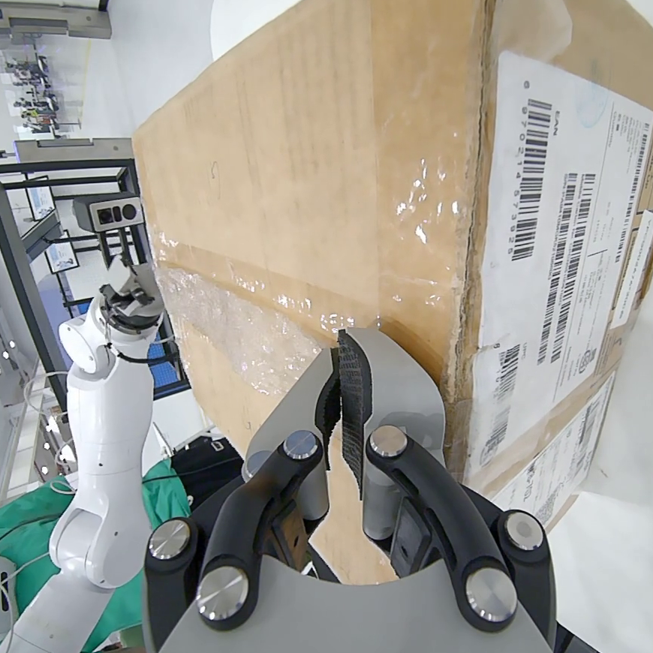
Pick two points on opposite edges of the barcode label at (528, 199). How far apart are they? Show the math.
Physical span ~ 3.1 cm
Edges: (523, 258), (538, 100)
Apparent span = sqrt((538 - 523)**2 + (258 - 100)**2) = 159 px
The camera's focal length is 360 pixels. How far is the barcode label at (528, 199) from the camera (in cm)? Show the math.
Depth = focal length * physical span / apparent span = 360 * 3.1 / 159 = 7.0 cm
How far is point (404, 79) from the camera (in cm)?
7.0
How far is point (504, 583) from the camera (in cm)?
5.6
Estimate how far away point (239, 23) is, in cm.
40.0
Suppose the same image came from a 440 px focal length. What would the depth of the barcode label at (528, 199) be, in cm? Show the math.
Depth = focal length * physical span / apparent span = 440 * 3.1 / 159 = 8.6 cm
